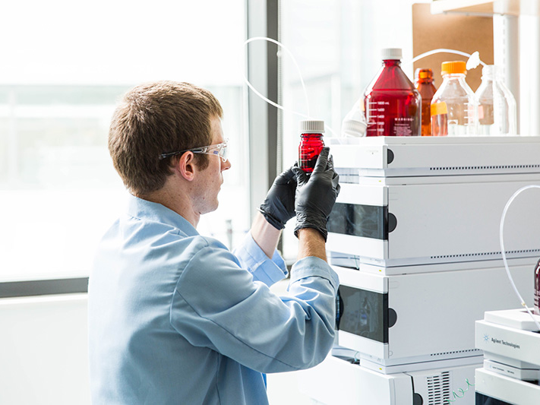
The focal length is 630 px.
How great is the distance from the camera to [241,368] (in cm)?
107

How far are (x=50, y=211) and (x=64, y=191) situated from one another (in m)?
0.08

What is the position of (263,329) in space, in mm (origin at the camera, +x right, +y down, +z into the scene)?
(-9, 198, 979)

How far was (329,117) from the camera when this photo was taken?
2323mm

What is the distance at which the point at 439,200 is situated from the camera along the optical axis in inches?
51.0

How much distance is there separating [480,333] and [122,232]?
2.05 feet

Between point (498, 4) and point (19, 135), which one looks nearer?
point (498, 4)

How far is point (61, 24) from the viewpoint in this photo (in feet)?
6.64

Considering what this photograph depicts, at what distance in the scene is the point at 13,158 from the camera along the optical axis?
6.61 feet

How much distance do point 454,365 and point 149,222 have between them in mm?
725

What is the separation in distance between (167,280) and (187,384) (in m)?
0.17

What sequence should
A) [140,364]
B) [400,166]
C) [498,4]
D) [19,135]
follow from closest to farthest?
[140,364]
[400,166]
[498,4]
[19,135]

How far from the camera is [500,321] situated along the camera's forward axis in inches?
39.2

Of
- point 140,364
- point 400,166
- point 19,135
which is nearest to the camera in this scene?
point 140,364

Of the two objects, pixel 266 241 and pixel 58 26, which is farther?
pixel 58 26

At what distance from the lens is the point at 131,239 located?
106 cm

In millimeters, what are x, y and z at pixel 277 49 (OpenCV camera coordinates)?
(27, -537, 2193)

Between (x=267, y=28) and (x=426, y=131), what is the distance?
910 mm

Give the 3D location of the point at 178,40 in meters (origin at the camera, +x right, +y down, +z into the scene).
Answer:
(-0.31, -0.55, 2.15)

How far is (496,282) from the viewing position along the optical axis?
1.35 metres

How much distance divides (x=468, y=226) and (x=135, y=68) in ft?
4.19

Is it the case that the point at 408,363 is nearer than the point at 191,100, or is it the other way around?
the point at 191,100

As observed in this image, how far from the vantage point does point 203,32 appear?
218 centimetres
